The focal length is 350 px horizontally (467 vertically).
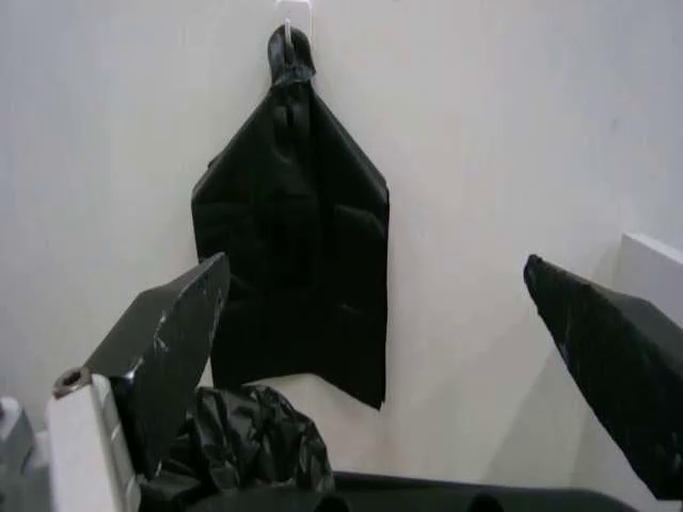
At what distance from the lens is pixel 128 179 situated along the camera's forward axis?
0.566m

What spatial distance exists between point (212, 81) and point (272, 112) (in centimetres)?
10.9

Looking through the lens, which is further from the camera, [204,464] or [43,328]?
[43,328]

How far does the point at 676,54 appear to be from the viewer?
44.0 centimetres

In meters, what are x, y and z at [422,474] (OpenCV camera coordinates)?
(0.158, 0.297, 0.628)

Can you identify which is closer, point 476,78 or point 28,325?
point 476,78

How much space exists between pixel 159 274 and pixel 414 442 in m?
0.498

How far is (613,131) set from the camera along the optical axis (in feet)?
1.535

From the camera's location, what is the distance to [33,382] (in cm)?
68.2

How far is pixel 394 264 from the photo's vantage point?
0.546 metres

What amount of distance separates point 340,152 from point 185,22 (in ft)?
0.892

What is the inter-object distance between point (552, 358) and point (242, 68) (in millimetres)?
586

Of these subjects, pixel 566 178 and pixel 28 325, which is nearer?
pixel 566 178

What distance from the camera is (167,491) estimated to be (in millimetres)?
403

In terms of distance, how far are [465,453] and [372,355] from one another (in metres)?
0.247

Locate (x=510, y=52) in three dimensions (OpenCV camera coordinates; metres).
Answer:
(0.236, -0.206, 0.462)

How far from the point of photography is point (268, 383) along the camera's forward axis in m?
0.610

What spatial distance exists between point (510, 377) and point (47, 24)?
83.6cm

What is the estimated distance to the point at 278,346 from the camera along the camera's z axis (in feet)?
1.910

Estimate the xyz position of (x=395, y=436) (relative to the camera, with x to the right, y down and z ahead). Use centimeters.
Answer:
(10.7, 24.1, 61.7)

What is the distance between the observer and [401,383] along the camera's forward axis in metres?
0.591
